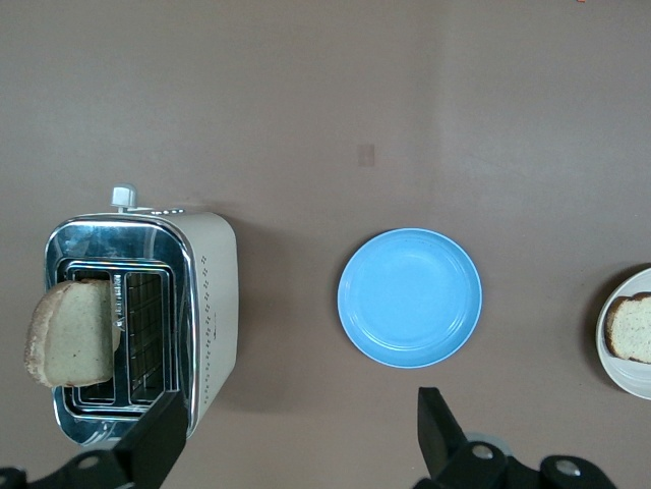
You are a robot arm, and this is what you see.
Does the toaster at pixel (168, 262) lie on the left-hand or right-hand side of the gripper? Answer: Should be left.
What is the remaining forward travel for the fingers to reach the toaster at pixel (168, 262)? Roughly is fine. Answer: I'd say 0.22 m.
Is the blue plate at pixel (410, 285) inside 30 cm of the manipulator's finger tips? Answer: no
